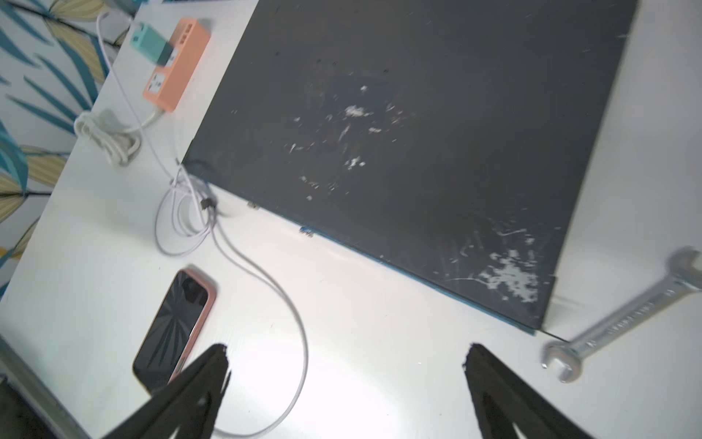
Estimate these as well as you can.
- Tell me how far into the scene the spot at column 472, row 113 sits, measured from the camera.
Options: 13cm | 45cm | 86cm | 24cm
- 24cm
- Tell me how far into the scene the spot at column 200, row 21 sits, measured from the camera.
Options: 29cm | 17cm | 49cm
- 49cm
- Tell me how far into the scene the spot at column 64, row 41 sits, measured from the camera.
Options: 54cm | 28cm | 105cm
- 54cm
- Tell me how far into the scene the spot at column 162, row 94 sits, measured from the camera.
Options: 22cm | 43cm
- 43cm
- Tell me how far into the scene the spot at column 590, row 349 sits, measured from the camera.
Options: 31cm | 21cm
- 21cm
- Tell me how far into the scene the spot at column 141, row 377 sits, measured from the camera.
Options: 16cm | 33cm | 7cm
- 33cm
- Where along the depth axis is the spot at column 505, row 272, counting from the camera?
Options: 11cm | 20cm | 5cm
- 20cm
